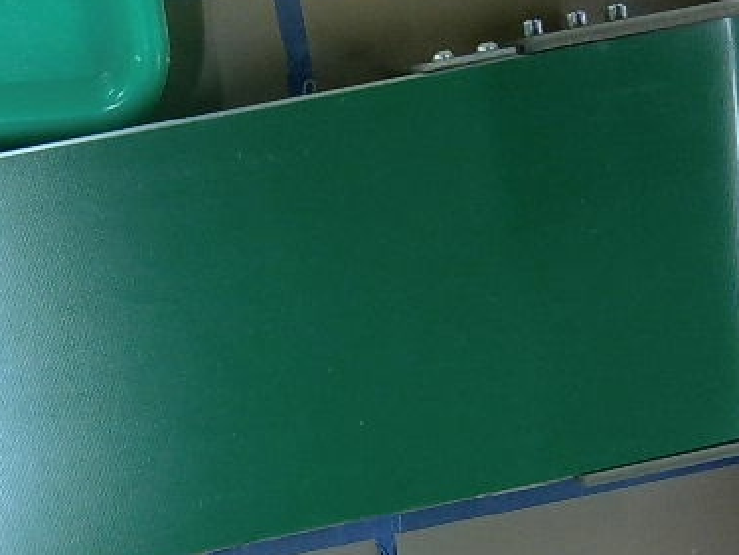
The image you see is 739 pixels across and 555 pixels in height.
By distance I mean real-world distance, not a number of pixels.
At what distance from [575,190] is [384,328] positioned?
3.11 inches

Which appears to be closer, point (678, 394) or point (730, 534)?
point (678, 394)

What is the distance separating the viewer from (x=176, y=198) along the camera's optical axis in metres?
0.299

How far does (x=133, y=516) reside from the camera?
32.0 centimetres

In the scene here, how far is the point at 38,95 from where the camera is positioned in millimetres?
345

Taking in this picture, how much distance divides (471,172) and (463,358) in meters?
0.064

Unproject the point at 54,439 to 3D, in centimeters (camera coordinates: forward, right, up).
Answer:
(31.3, -10.8, -5.6)

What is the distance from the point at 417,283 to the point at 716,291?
10.5 cm

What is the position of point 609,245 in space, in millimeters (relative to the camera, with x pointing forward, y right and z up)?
(314, 82, 11)

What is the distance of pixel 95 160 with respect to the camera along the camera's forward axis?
0.967 ft

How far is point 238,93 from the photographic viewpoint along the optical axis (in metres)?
0.362

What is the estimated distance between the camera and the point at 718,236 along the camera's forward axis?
317 mm

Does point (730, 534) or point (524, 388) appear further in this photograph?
point (730, 534)

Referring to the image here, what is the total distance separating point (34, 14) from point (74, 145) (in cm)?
8.3

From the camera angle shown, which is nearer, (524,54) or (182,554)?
(524,54)

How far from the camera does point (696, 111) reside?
1.009ft

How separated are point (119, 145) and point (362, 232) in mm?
82

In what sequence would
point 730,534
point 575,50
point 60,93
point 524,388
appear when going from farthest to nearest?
1. point 730,534
2. point 60,93
3. point 524,388
4. point 575,50

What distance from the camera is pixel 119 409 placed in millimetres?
312

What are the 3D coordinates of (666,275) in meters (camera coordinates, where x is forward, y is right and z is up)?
(0.318, 0.103, 0.001)

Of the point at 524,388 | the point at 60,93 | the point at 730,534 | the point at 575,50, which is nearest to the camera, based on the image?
the point at 575,50

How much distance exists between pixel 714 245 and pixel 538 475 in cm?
10.1

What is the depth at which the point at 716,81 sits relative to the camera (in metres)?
0.306
